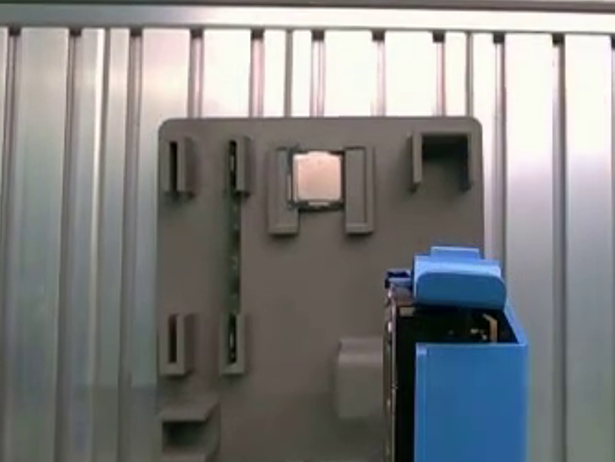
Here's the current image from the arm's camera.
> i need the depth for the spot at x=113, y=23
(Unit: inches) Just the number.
19.1
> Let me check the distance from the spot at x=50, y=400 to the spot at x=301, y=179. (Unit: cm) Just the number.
21.0
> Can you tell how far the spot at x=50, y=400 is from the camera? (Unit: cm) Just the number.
48.0
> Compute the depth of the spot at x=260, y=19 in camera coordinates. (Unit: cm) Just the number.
47.8
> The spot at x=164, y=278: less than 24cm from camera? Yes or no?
no
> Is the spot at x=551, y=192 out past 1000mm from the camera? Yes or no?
no
